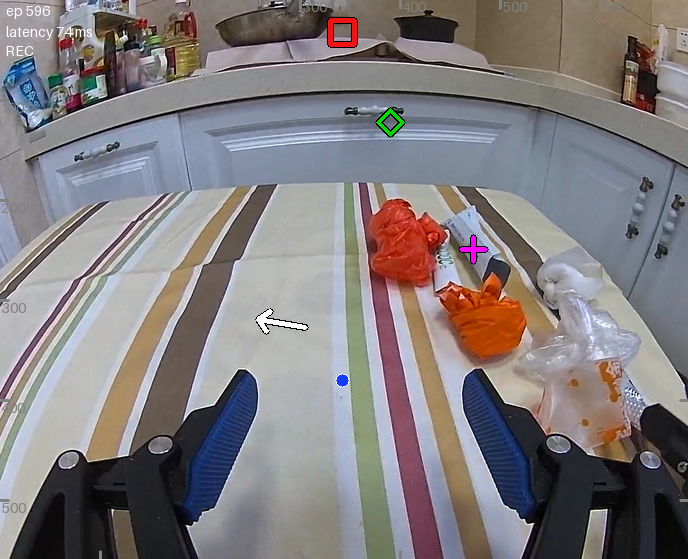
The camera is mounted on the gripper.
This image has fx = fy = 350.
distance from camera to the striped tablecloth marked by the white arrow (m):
0.235
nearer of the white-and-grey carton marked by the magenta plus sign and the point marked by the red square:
white-and-grey carton marked by the magenta plus sign
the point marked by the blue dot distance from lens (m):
0.190
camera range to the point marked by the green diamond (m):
0.653
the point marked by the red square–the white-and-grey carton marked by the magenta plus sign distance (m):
1.075
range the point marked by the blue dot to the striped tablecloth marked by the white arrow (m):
0.079
